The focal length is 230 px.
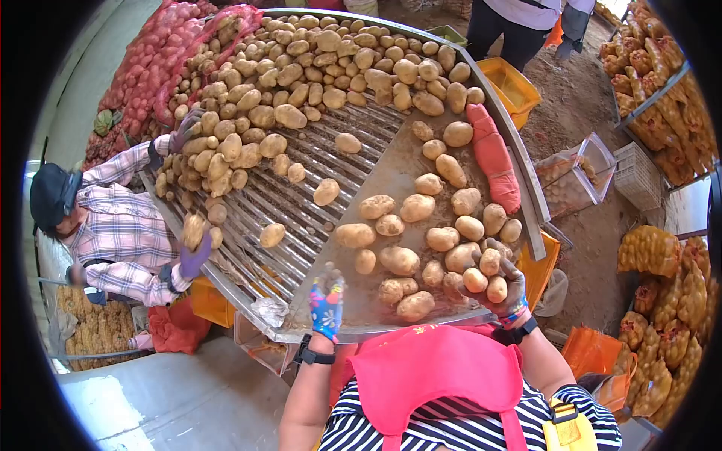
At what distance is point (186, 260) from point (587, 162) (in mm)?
1646

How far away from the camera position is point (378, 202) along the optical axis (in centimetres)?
50.6

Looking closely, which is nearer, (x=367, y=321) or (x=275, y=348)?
(x=367, y=321)

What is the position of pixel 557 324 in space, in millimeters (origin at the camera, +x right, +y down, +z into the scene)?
(1262, 687, 1109)

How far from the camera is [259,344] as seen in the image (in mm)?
887

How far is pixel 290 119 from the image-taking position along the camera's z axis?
1.846 feet

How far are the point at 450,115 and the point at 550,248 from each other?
0.52 metres

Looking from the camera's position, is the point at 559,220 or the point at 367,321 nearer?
the point at 367,321

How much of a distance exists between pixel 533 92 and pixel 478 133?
59.4 centimetres

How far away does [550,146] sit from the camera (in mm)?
1266

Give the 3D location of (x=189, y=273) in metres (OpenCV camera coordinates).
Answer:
(-0.482, 0.125, 0.447)

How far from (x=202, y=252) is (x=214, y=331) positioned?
145.1 centimetres

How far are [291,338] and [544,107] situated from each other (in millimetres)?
2133

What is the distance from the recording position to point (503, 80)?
0.78 meters

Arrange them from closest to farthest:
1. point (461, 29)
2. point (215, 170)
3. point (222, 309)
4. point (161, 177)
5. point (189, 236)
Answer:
point (189, 236) → point (215, 170) → point (161, 177) → point (222, 309) → point (461, 29)

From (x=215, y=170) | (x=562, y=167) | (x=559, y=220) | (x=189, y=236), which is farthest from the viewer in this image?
(x=559, y=220)

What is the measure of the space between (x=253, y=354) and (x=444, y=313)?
815 millimetres

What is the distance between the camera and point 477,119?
1.581 ft

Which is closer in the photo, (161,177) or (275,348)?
(161,177)

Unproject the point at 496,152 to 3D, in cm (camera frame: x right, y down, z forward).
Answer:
(28.9, -17.3, 47.7)

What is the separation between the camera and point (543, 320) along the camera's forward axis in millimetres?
1120

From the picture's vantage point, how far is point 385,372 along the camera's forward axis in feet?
0.91

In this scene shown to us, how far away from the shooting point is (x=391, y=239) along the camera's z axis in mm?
547
